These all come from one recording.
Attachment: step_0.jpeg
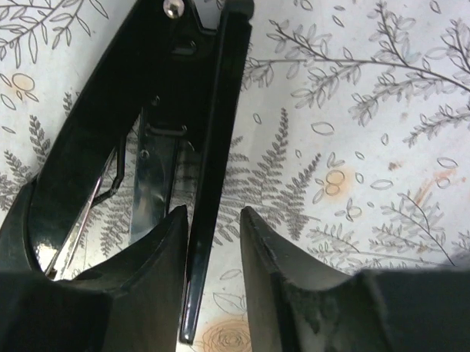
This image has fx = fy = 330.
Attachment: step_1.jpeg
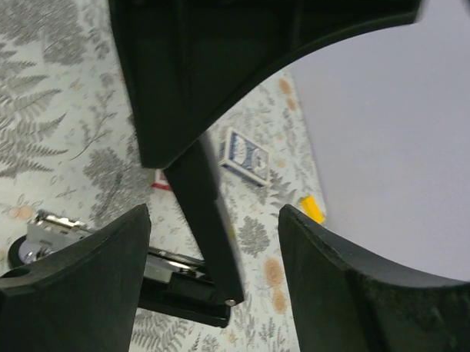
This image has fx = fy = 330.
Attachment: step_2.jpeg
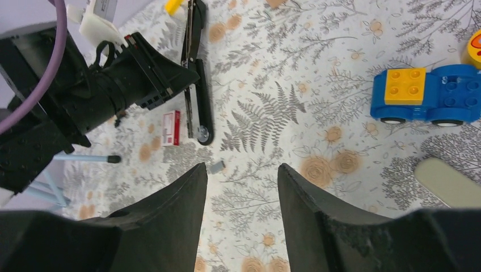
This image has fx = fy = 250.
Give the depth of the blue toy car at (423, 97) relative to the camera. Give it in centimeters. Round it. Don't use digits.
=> Twenty-three centimetres
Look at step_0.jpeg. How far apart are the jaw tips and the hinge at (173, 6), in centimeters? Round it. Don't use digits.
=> Eight centimetres
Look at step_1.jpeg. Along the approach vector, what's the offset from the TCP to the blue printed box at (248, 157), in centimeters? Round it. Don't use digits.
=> Twenty-six centimetres
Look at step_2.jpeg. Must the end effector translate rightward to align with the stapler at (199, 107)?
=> No
